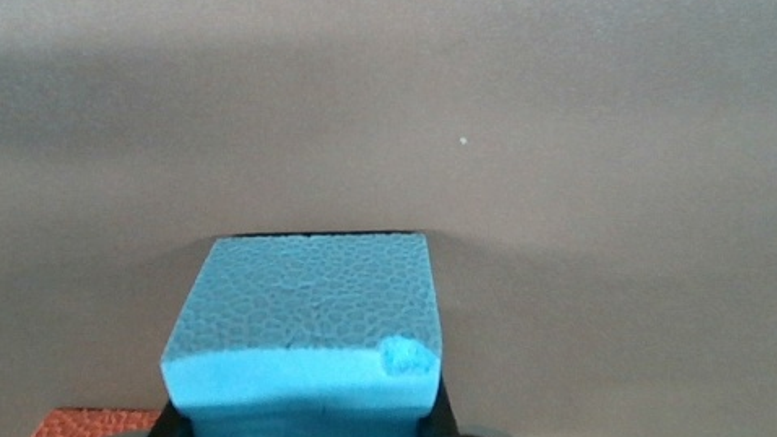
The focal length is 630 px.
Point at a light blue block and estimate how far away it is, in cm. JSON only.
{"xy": [303, 363], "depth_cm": 11.9}
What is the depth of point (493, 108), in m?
0.173
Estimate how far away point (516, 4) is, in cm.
16.5
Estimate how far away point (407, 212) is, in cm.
18.1
